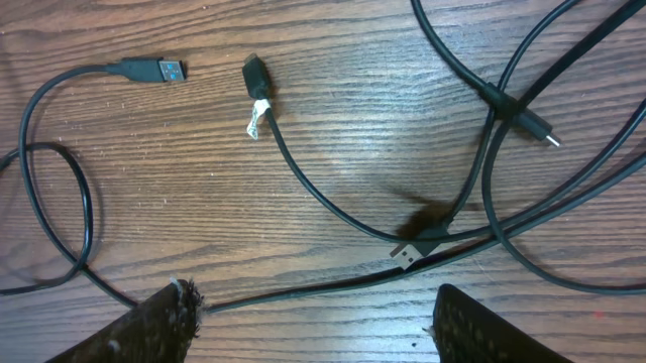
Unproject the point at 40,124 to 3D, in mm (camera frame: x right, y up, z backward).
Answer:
(-209, 42, -242)

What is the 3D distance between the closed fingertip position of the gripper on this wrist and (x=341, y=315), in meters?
0.11

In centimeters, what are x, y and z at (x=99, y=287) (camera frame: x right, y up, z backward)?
(-16.9, -8.3, -24.8)

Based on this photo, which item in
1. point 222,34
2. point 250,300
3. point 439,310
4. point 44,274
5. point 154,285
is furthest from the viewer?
point 44,274

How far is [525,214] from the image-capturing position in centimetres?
16.0

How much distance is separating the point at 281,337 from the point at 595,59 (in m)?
0.23

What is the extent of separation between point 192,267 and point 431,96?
186mm

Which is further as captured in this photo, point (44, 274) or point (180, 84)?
point (44, 274)

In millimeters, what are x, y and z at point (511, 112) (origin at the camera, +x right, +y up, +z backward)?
(89, 31, -151)

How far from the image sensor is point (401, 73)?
167 millimetres

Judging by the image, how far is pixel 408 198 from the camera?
0.576 ft

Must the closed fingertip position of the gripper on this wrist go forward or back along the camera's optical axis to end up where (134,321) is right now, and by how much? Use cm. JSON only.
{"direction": "back", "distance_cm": 2.6}

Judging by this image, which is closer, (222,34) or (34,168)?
(222,34)

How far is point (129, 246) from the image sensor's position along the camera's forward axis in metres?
0.24

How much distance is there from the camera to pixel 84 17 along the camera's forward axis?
0.22 m

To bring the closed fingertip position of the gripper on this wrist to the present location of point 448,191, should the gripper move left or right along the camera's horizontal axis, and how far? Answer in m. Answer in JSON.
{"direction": "right", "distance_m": 0.067}

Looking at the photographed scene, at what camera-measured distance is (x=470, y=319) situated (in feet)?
0.24

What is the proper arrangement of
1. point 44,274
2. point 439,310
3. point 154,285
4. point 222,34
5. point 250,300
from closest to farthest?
point 439,310, point 222,34, point 250,300, point 154,285, point 44,274

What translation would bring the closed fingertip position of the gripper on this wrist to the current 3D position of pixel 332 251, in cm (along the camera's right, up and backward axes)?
(0.8, -0.7, -9.8)

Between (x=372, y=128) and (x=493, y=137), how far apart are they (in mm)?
59

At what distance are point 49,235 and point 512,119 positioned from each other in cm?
32.3

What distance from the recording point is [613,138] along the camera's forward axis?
14.6 cm

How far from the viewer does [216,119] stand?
0.20 m

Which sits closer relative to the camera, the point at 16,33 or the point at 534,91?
the point at 534,91

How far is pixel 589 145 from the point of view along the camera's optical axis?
149 millimetres

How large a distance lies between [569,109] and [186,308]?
175 mm

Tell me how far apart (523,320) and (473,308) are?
0.408 feet
